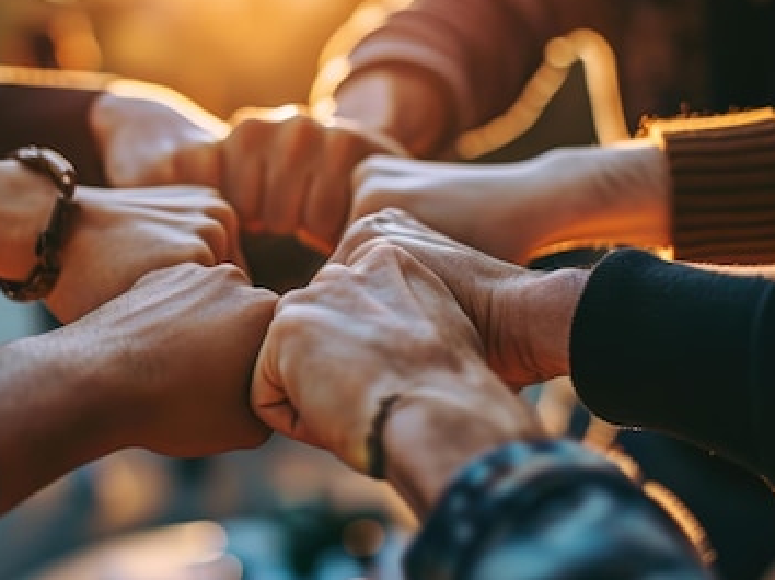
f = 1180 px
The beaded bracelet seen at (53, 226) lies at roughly 57.4 cm from the camera.
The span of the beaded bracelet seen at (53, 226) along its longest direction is 7.4 cm.
